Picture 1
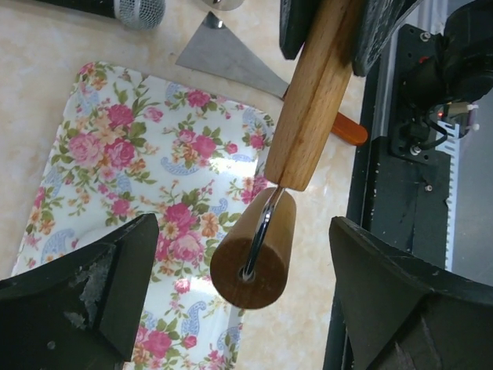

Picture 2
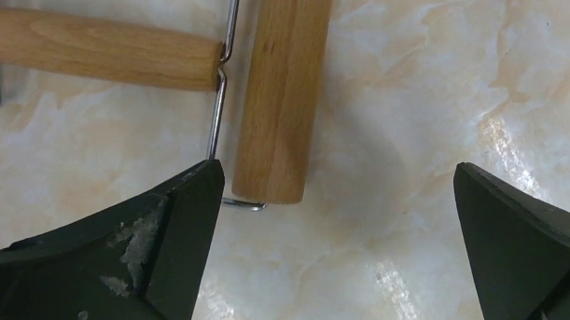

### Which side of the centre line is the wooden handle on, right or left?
left

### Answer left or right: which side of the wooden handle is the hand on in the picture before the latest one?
left

